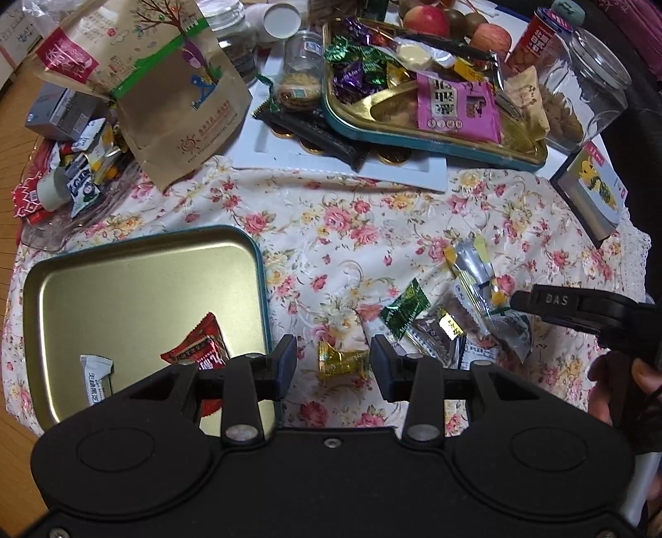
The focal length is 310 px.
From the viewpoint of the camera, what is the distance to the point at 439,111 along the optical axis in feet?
0.943

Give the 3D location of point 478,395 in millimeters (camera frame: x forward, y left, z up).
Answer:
(75, -41, -36)

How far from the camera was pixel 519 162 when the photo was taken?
12.29 inches

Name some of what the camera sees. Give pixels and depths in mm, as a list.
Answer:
- gold-wrapped candy (343, 362): 258 mm
- cream tablecloth (372, 231): 300 mm
- red wrapped candy (202, 343): 246 mm
- white sachet (96, 374): 230 mm
- gold tray (124, 281): 272 mm

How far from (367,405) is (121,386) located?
0.823 ft

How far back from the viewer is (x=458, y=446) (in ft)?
0.172

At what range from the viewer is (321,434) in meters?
0.061

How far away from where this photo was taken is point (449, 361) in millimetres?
263

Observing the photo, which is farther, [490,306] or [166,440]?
[490,306]

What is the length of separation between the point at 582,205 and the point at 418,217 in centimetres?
26.6

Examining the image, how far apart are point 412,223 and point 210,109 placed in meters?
0.244

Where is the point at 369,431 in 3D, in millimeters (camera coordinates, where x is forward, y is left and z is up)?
(62, -8, -36)

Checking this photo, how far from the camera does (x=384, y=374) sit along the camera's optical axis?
10.7 cm

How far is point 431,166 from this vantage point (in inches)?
12.36

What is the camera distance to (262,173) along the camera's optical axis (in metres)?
0.286

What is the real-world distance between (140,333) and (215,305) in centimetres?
8.8

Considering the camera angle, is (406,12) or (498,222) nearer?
(498,222)

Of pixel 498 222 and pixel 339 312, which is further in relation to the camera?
pixel 498 222
